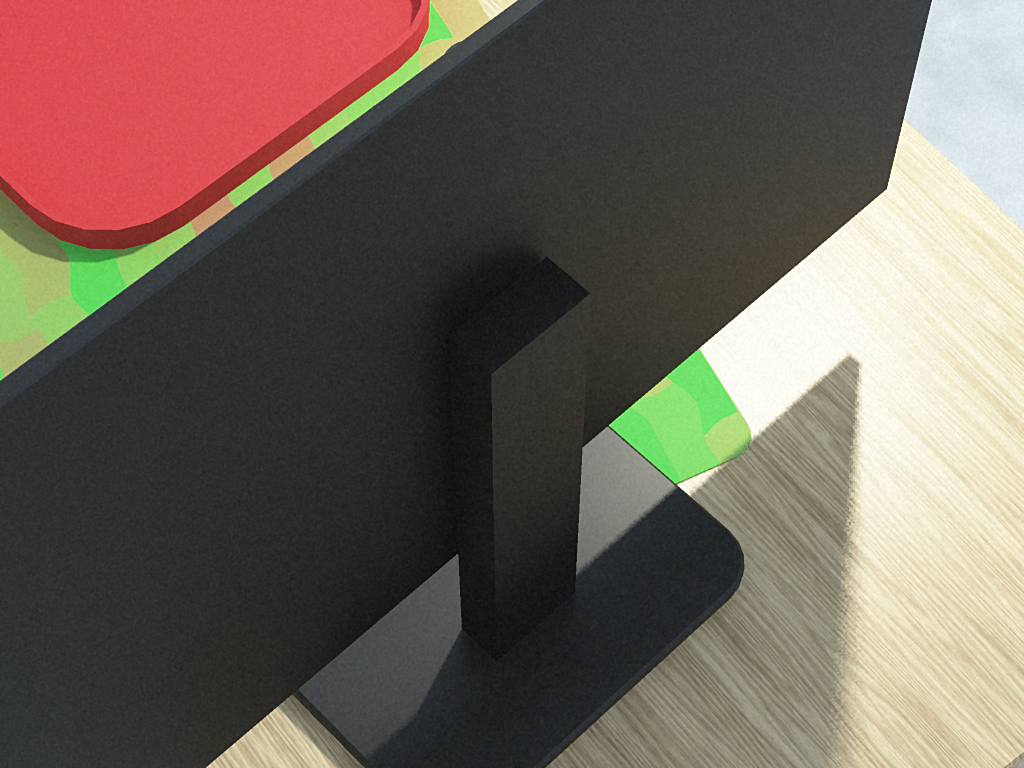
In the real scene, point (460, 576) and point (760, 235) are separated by 21.7cm, point to point.
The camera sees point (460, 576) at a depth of 105.8cm.
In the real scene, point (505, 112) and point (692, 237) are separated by 22.4cm, point to point.
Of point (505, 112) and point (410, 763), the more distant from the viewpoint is point (410, 763).
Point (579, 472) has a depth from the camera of 101.3cm.
